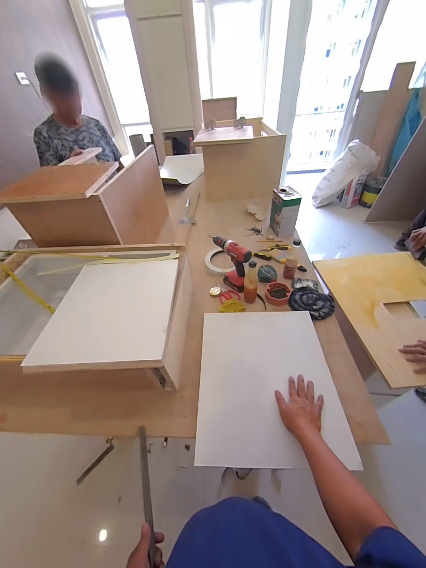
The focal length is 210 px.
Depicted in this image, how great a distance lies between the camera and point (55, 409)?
68.5 cm

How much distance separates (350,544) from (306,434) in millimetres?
183

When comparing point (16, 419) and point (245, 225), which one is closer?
point (16, 419)

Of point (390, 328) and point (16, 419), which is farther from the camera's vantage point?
point (390, 328)

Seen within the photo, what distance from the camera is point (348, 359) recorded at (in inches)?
28.15

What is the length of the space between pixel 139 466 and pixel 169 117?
3.05 meters

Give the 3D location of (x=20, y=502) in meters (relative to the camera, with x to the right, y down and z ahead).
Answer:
(-1.069, 1.214, 1.183)

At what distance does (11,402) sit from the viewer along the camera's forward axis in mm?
681

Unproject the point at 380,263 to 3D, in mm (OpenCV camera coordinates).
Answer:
(869, -106, 1106)

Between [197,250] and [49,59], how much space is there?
4.039ft

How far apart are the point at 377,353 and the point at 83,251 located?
1.18 metres

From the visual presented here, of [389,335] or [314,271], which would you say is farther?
[314,271]

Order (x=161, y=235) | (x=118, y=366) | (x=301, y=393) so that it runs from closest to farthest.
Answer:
(x=118, y=366) → (x=301, y=393) → (x=161, y=235)

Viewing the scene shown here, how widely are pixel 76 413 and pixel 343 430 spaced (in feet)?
2.62

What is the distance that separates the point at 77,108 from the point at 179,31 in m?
1.43

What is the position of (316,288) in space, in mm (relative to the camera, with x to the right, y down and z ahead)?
(460, 18, 943)

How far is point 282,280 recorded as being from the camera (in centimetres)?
101.8

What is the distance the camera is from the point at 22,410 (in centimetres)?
68.0

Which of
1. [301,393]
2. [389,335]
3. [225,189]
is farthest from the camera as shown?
[225,189]

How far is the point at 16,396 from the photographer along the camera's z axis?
2.240 ft

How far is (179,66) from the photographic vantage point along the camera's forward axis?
2.03 meters

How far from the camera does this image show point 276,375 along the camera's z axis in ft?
2.25

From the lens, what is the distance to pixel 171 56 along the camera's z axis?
1986mm
